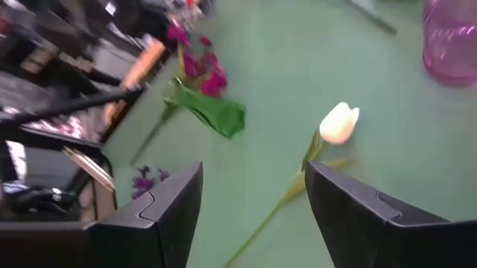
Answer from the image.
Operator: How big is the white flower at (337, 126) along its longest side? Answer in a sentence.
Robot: Based on the photo, the length of the white flower at (337, 126) is estimated at 4.9 centimetres.
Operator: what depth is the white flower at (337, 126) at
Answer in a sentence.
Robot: Measured from the camera, the white flower at (337, 126) is 26.7 centimetres away.
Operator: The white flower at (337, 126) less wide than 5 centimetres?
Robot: yes
